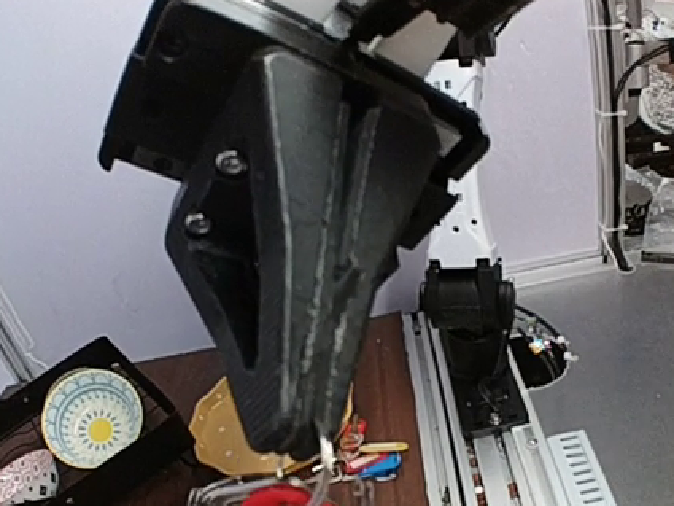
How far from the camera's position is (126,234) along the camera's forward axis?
2.484 ft

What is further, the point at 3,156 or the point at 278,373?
the point at 3,156

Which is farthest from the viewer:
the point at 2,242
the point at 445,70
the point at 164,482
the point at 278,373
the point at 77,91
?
the point at 2,242

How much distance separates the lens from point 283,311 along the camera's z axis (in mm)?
92

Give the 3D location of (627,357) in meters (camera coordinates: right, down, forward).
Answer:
(0.326, 0.112, 0.532)

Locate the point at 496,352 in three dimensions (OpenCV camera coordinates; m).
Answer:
(0.167, 0.102, 0.534)

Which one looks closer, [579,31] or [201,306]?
[201,306]

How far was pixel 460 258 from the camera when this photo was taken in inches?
19.21

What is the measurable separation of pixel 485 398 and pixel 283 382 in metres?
0.49

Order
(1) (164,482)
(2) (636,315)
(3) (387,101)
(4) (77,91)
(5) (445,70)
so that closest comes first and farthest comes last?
1. (3) (387,101)
2. (5) (445,70)
3. (1) (164,482)
4. (2) (636,315)
5. (4) (77,91)

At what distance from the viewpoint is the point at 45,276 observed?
79.3cm

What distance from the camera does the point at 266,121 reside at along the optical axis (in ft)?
0.34

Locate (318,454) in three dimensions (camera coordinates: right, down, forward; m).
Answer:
(-0.003, 0.035, 0.088)

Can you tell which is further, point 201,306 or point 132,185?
point 132,185

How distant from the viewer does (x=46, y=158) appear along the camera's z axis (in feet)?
2.32

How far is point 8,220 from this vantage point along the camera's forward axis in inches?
29.51

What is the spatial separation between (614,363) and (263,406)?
21.71 inches

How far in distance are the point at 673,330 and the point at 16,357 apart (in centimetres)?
103.7

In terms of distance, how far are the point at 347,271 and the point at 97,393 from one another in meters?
0.59

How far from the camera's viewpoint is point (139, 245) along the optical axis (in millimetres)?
766

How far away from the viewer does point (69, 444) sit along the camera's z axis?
0.54m

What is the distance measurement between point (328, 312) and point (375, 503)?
42.5cm

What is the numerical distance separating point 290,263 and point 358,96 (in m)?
0.05
